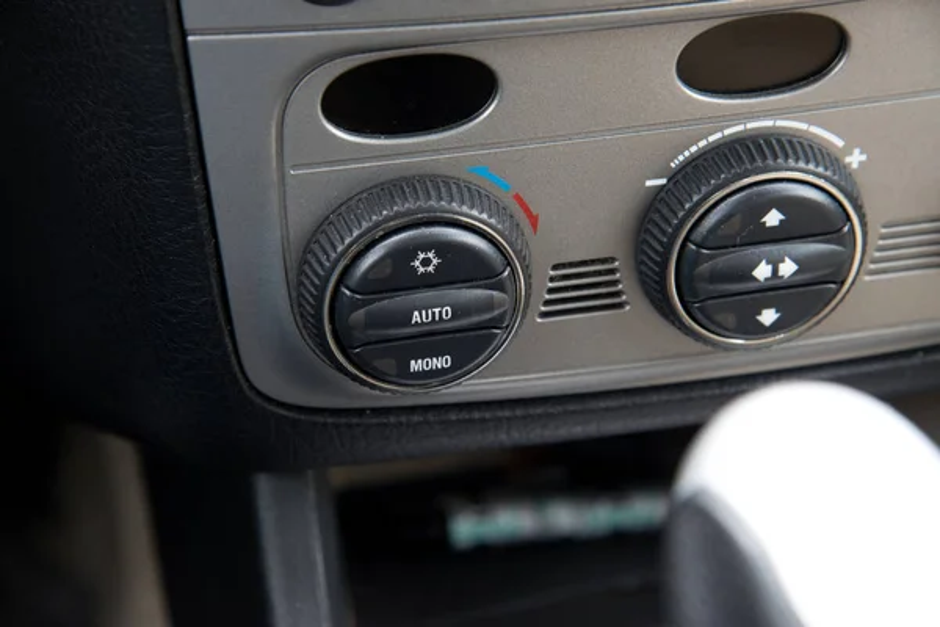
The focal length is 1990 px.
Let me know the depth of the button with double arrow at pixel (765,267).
about 44.3 centimetres
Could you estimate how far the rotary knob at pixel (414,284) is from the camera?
about 42.7 centimetres
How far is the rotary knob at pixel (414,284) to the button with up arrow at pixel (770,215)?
about 8.0 centimetres
